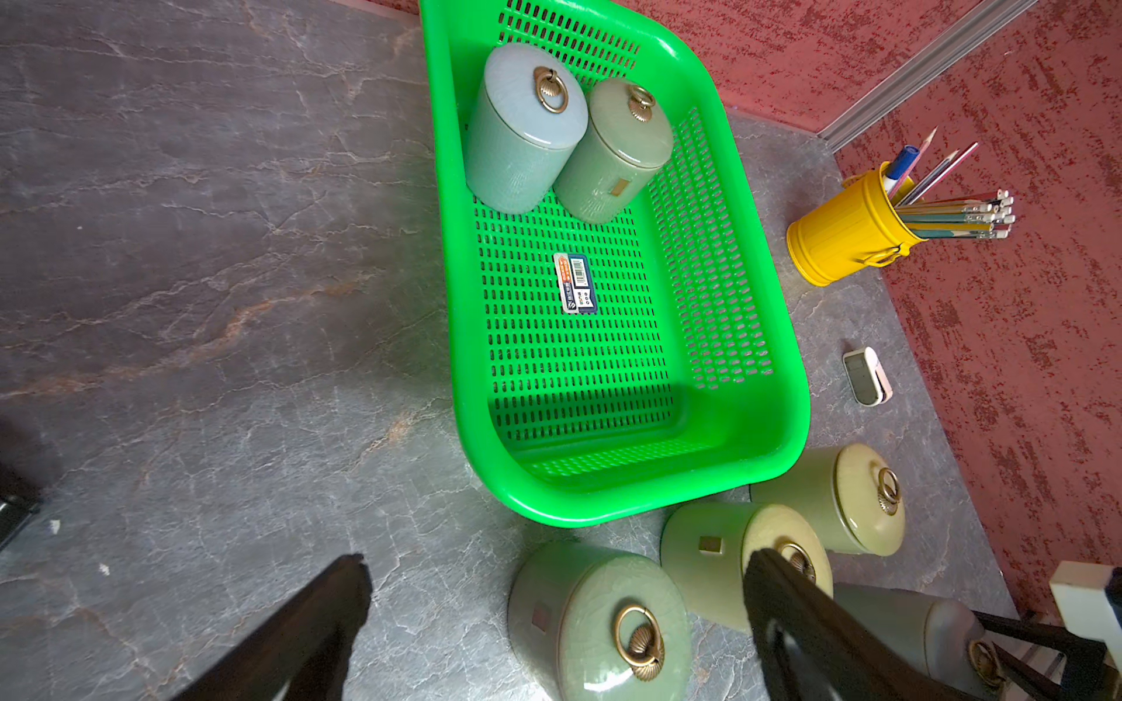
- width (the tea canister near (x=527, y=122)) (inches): 3.0
